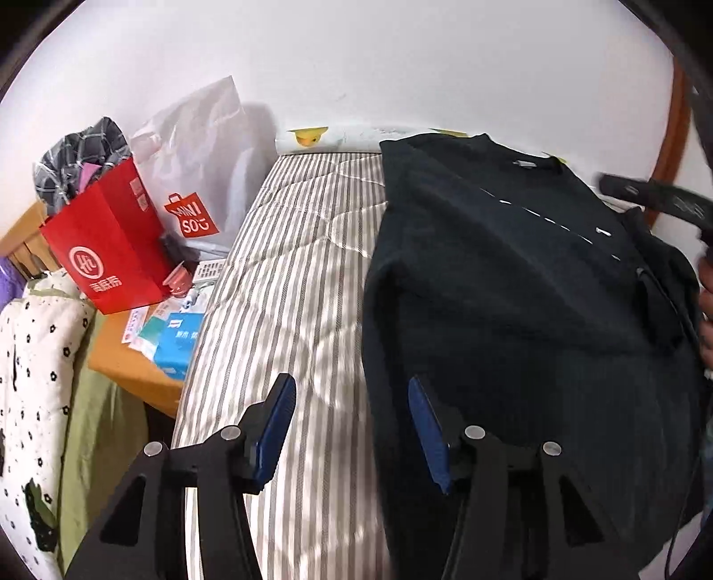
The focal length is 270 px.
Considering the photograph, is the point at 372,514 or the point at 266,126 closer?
the point at 372,514

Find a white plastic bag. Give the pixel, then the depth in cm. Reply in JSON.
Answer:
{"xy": [196, 165], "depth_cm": 32.3}

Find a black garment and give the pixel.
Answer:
(513,290)

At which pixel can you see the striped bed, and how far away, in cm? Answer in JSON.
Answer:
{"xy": [303, 268], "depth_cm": 24.3}

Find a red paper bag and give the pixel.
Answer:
(107, 250)

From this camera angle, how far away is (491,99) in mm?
329

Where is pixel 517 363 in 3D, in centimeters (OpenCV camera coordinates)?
(11.5, 3.9, 16.4)

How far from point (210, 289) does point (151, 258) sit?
132 mm

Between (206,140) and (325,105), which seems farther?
(325,105)

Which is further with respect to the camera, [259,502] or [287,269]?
[287,269]

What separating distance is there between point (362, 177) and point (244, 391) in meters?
0.31

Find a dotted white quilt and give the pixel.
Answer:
[36,357]

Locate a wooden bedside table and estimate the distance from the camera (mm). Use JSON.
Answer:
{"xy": [129, 375], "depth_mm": 353}

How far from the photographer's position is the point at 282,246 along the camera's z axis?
10.32 inches

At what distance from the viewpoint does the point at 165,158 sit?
11.34 inches

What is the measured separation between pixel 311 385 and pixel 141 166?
1.373 feet

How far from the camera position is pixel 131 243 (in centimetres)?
33.4

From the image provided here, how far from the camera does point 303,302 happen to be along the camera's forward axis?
220 millimetres

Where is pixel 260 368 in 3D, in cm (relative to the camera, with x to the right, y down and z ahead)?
(-6.6, 4.3, 18.5)

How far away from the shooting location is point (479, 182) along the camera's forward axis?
0.32m

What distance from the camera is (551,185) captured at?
0.34 m

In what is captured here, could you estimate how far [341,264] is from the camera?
0.805ft

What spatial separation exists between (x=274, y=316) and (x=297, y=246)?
8.5cm
